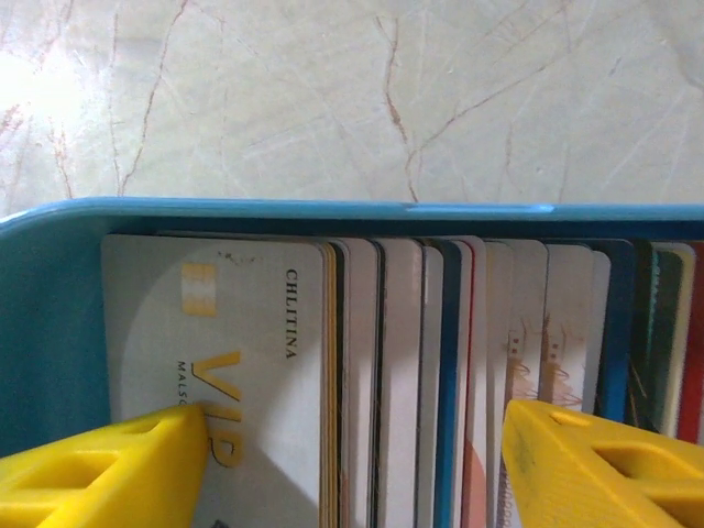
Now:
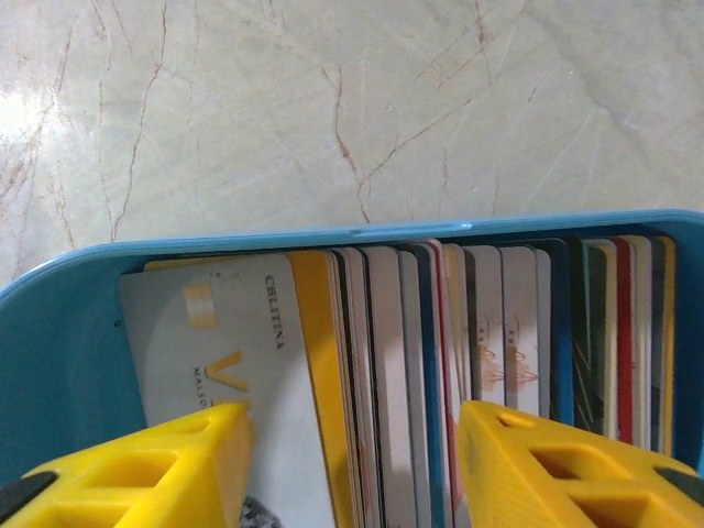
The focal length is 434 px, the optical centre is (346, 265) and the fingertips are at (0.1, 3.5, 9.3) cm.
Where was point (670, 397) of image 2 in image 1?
out of view
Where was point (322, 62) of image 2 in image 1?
[377, 9]
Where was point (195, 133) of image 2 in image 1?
[223, 82]
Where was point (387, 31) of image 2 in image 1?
out of view
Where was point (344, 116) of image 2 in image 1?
[398, 74]
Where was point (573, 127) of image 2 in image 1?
[660, 107]
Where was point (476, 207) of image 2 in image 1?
[540, 193]
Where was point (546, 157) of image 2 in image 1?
[625, 141]
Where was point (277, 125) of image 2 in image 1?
[320, 80]
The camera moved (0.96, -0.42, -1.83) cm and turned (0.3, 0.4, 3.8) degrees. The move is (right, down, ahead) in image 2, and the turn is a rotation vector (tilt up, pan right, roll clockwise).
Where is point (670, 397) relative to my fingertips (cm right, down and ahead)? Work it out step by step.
Same point in image 1: out of view, so can't triangulate
Depth by eye ≈ 11.4 cm
Right of the camera = (x - centre x) * depth / focal length = (670 - 346) * 11.4 / 434 = 8.5 cm
Down from the camera = (y - centre y) * depth / focal length = (397 - 265) * 11.4 / 434 = 3.5 cm
Offset = (right, down, depth) - fingertips = (8.5, 3.5, 11.4) - (0.1, 3.5, 9.3) = (8.4, 0.0, 2.1) cm
Between the fingers? no
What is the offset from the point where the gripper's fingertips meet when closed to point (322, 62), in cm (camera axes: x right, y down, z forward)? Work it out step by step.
Same point in image 1: (377, 9)
Lens distortion: small
Corrected for the turn = (377, 9) rotated by (-0.3, -0.4, -3.8) degrees = (357, 11)
Parallax in y = 11 - 62 = -51 px
Pixels from centre = 11 - 265 = -254 px
Depth = (focal length * move down - pixels from centre * move ahead) / parallax = (434 * (-0.42) - (-254) * (-1.83)) / (-51) = (-182.28 - 464.82) / (-51) = -647.1 / (-51) = 12.7 cm
Right of the camera = (x - centre x) * depth / focal length = (322 - 346) * 12.7 / 434 = -0.7 cm
Down from the camera = (y - centre y) * depth / focal length = (62 - 265) * 12.7 / 434 = -5.9 cm
Offset = (right, down, depth) - fingertips = (-0.7, -5.9, 12.7) - (0.1, 3.5, 9.3) = (-0.8, -9.4, 3.4) cm
Between the fingers? no
